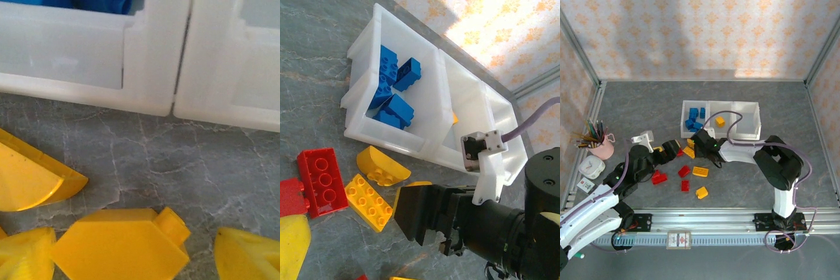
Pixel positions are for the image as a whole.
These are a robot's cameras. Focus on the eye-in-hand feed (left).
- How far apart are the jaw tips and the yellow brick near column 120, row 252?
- 0.024 m
